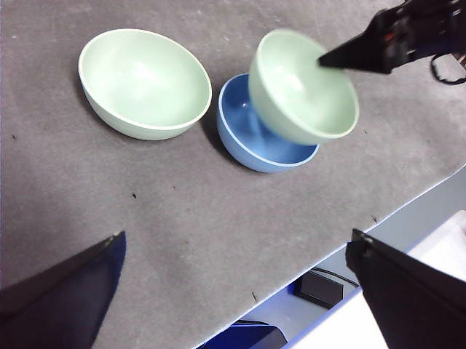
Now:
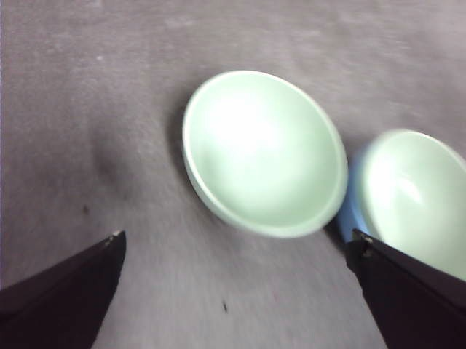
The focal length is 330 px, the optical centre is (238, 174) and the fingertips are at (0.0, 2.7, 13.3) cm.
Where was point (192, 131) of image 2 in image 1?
[86, 75]
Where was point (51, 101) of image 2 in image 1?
out of view
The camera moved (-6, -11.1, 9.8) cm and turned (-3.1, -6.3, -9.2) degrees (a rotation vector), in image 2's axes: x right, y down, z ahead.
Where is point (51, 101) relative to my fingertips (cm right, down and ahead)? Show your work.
Match in image 1: out of view, so can't triangulate
Depth: about 26.2 cm
Right of the camera = (x - centre x) * depth / focal length = (51 - 238) * 26.2 / 330 = -14.8 cm
Down from the camera = (y - centre y) * depth / focal length = (101 - 174) * 26.2 / 330 = -5.8 cm
Offset = (right, down, depth) - fingertips = (-14.8, -5.8, 26.2) - (0.0, 2.7, 13.3) = (-14.8, -8.5, 12.9) cm
Between the fingers? no
